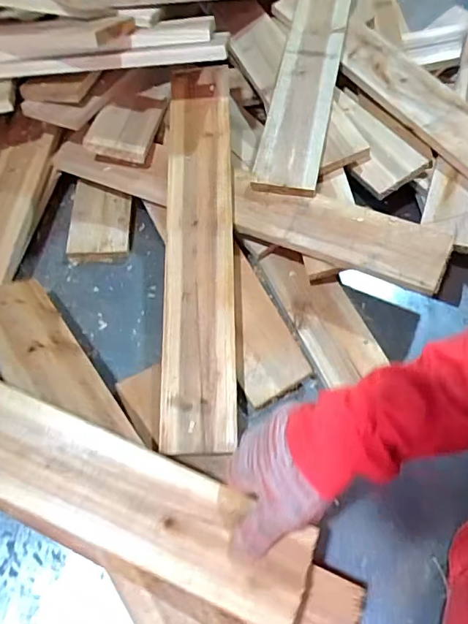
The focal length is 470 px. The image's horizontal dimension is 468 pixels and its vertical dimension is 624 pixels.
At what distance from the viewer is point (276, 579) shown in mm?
357

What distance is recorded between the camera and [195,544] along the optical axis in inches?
14.31

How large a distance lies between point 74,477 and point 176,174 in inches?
14.47

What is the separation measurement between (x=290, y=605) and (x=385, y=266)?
346mm

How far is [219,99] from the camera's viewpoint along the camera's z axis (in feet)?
2.033

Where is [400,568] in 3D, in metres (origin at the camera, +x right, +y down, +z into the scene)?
(0.157, 0.243, 0.446)

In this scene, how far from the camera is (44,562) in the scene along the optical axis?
1.470ft

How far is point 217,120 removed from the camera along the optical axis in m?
0.611

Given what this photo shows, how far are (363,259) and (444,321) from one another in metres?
0.141

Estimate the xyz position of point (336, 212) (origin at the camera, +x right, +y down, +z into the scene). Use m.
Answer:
(0.123, -0.119, 0.566)

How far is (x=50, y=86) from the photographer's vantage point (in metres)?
0.595

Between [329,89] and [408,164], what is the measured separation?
15.1 cm

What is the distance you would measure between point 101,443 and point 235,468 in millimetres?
115

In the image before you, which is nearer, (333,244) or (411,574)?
(411,574)

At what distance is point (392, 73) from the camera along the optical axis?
26.18 inches

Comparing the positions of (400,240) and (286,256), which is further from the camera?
(286,256)

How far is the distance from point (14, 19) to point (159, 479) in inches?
22.56

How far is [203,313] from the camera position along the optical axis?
51.6 centimetres

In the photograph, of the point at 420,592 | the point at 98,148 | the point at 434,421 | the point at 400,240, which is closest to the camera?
the point at 434,421

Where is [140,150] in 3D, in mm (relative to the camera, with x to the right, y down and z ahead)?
(-116, -202, 589)

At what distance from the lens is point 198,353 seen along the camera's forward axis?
1.643ft

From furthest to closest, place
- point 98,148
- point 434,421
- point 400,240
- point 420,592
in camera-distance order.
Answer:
1. point 98,148
2. point 400,240
3. point 420,592
4. point 434,421

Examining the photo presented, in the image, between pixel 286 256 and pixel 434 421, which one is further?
pixel 286 256
